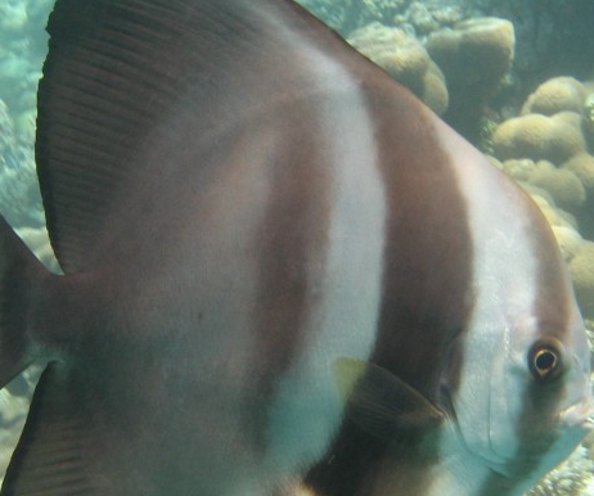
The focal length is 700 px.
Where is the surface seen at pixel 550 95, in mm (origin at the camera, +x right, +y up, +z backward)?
(2259, 1353, -6315)

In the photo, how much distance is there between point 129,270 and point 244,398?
212 millimetres

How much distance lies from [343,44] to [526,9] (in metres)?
7.90

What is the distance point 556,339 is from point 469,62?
592cm

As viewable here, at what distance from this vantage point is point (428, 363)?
79 cm

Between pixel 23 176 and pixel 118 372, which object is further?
pixel 23 176

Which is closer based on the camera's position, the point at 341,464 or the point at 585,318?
the point at 341,464

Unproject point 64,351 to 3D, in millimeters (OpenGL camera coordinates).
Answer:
(-280, -125, -838)

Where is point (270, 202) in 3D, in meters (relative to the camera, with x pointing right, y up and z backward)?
(-0.03, 0.05, -0.82)

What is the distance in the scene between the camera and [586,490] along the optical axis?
12.4ft

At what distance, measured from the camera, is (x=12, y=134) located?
10.0m

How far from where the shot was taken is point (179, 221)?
85cm

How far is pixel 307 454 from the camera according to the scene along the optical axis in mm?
788

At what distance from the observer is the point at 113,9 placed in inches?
35.5

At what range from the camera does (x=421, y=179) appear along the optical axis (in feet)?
2.72

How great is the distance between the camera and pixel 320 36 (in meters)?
0.88

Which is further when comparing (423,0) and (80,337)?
(423,0)

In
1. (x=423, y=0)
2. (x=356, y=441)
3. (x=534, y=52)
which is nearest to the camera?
(x=356, y=441)

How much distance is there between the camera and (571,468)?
3677 mm

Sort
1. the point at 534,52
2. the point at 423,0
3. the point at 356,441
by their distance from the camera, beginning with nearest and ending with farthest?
the point at 356,441
the point at 534,52
the point at 423,0

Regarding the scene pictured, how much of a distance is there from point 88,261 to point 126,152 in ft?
0.48

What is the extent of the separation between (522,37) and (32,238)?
5.45m

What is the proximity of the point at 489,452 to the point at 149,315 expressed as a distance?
1.38 ft
